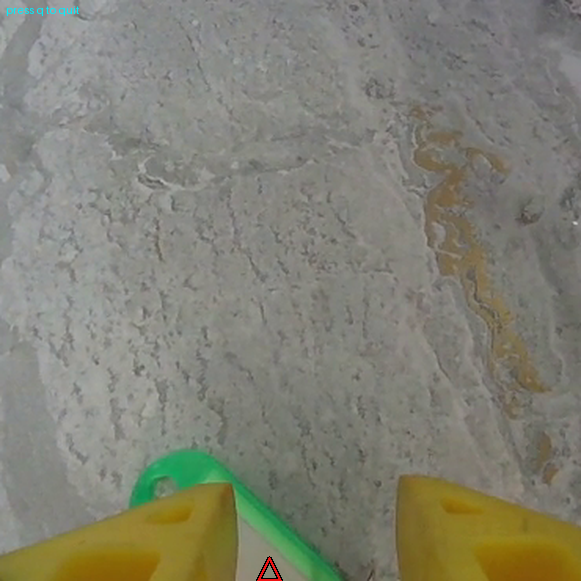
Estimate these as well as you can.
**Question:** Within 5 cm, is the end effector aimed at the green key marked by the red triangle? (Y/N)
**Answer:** Y

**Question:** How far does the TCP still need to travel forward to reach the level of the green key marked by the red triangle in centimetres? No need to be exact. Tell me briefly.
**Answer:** I'd say 1 cm.

